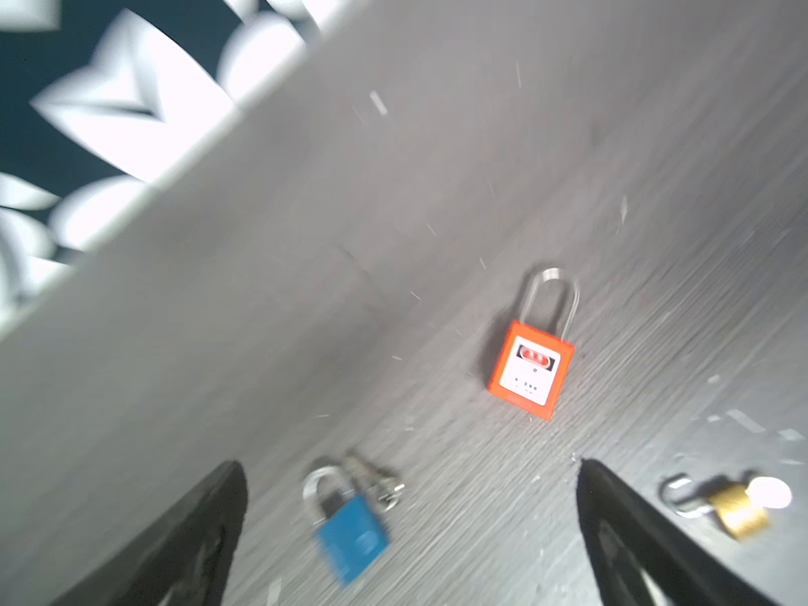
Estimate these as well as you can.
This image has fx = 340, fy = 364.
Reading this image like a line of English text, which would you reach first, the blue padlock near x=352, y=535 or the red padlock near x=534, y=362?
The blue padlock
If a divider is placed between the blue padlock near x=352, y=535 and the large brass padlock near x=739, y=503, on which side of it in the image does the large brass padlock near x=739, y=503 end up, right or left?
Right
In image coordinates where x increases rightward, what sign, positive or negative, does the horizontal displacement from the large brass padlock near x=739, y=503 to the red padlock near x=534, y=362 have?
Negative
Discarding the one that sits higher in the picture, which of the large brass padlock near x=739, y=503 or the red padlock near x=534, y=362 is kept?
The large brass padlock
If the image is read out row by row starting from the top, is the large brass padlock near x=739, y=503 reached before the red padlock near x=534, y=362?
No
